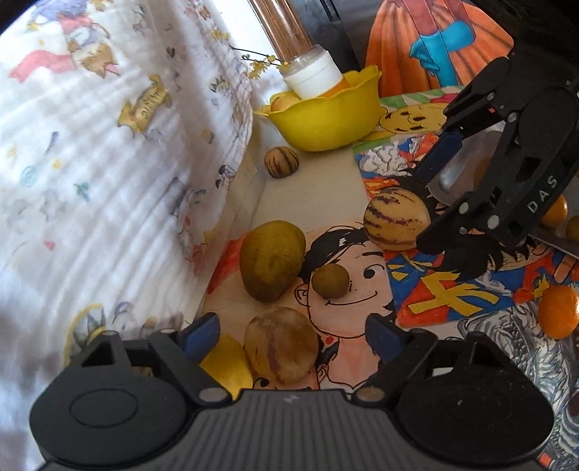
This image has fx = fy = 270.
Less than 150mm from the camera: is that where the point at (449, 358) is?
Yes.

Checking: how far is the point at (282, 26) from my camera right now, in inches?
About 15.3in from the camera.

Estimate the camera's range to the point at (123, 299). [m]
The camera is 0.099m from the point at (123, 299).

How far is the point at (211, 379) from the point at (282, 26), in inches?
About 22.7in apart.

